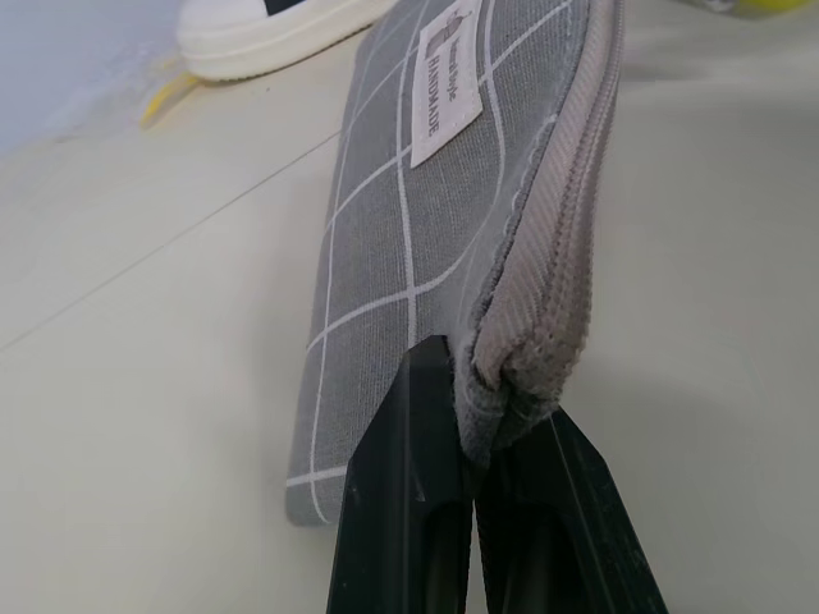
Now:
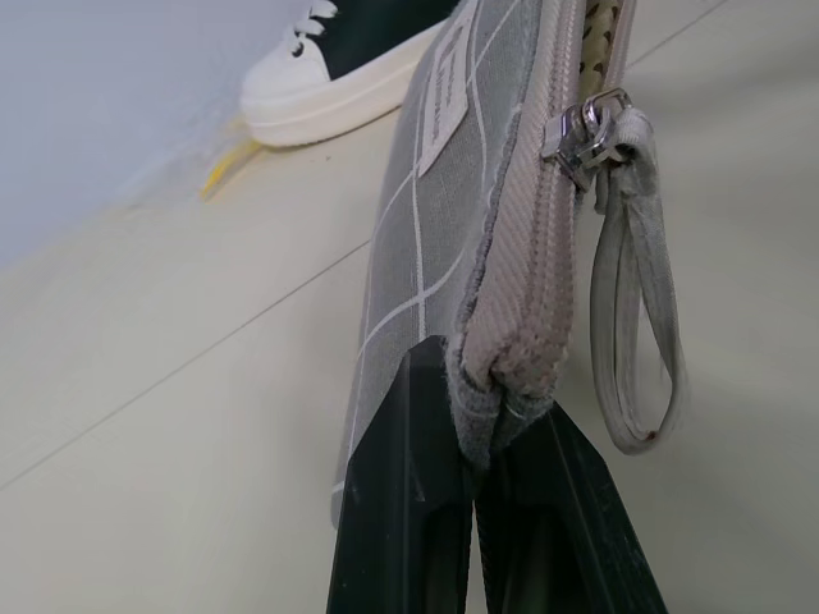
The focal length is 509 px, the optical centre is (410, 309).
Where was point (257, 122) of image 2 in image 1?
[196, 54]
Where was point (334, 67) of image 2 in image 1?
[272, 3]
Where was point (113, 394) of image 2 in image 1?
[74, 286]
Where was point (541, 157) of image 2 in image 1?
moved
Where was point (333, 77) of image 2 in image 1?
[271, 12]
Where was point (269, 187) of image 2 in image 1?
[210, 115]
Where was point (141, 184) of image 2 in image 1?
[67, 120]
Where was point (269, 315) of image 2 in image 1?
[224, 211]
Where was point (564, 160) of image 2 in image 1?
moved
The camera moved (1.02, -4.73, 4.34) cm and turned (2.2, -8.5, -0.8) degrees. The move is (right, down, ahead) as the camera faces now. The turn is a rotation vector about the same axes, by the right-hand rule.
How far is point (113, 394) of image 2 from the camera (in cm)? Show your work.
Match in image 1: (74, 286)
Lens distortion: small
With the camera's turn undone = (74, 286) rotated by (-2.2, 8.5, 0.8) degrees = (174, 303)
Disparity in y = 303 - 394 = -91 px
Pixels from centre = 303 - 309 = -6 px
Depth = (focal length · move down - pixels from centre · move ahead) / disparity = (509 · (-4.73) - (-6) · 4.34) / (-91) = (-2407.57 - (-26.04)) / (-91) = -2381.53 / (-91) = 26.2 cm
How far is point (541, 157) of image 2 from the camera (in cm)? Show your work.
Match in image 1: it moved, so can't triangulate
Depth by eye ≈ 7.3 cm
